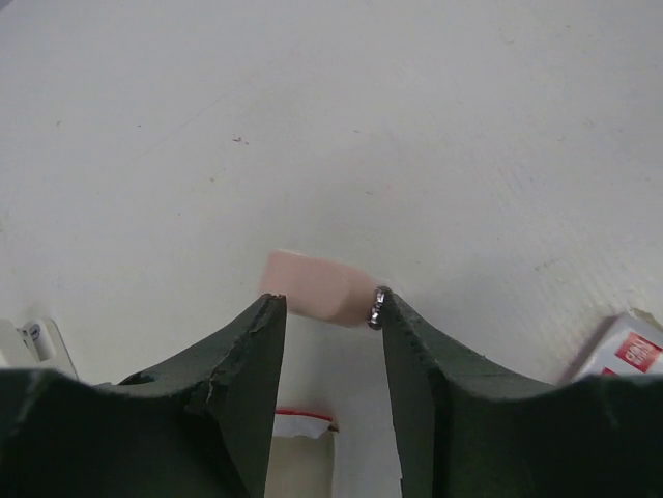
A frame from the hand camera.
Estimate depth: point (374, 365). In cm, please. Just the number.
18.1
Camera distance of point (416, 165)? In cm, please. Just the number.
19.4
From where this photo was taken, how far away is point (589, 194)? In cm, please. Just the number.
16.3
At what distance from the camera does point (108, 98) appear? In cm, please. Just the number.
29.6
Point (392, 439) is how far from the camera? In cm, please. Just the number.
17.1
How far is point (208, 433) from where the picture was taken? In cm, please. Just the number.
6.8
